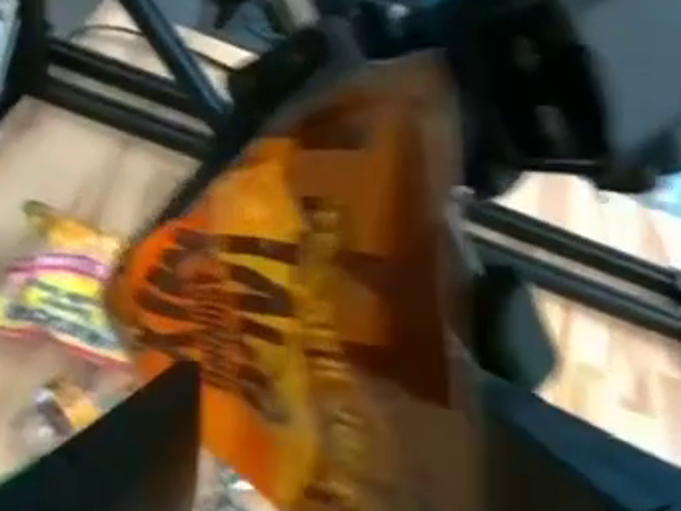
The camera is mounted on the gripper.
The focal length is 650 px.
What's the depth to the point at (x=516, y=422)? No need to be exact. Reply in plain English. The camera's distance to the point at (x=516, y=422) comes out to 88 mm.
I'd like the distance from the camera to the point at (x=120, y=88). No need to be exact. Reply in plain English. The camera is separated from the point at (x=120, y=88) by 652 mm.
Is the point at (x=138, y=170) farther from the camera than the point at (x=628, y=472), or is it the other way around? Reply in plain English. In this photo, of the point at (x=138, y=170) and the point at (x=628, y=472), the more distant one is the point at (x=138, y=170).
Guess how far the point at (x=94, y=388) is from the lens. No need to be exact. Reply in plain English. Seen from the camera, the point at (x=94, y=388) lies at a depth of 458 mm.
